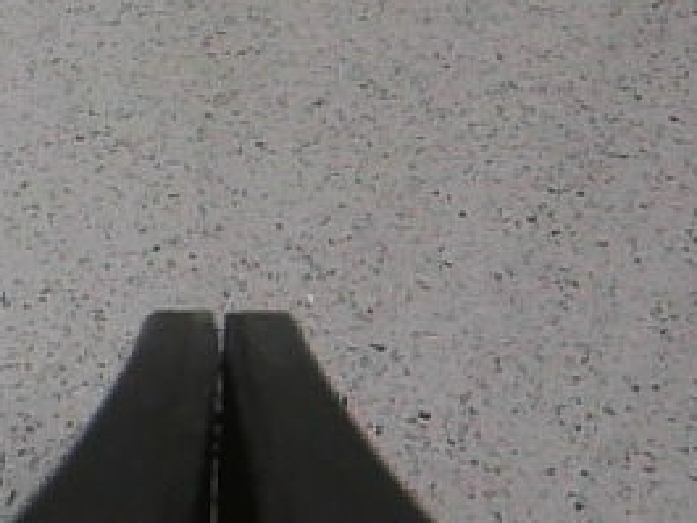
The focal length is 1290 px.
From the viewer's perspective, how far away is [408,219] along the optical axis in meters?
0.402

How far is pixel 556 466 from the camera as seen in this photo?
0.354 meters

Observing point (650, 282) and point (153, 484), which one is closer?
point (153, 484)

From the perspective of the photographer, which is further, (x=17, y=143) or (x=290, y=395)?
(x=17, y=143)

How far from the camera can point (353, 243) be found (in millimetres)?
394

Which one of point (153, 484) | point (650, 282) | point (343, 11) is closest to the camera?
point (153, 484)

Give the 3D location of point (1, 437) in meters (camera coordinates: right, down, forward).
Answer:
(-0.090, 0.046, 0.340)

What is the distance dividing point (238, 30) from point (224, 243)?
3.83 inches

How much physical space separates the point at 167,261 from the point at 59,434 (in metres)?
0.064

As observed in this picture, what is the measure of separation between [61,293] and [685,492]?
0.175m

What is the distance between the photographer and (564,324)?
38.4 cm

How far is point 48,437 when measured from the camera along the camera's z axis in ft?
1.121

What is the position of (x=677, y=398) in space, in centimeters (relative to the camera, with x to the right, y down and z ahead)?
(8.8, 3.6, 37.1)

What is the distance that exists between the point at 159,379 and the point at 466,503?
0.254m

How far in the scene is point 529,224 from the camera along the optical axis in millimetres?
407

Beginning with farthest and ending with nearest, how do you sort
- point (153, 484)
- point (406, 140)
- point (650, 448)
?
point (406, 140) > point (650, 448) > point (153, 484)

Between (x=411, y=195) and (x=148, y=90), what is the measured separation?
95 mm

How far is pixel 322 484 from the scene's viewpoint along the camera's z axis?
0.086 m

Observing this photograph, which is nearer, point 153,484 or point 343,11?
point 153,484

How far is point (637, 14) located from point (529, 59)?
5.1cm

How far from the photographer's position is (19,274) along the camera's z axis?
37.3 cm

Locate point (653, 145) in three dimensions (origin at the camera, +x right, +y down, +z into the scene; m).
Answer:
(0.099, -0.038, 0.434)

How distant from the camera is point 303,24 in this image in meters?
0.455
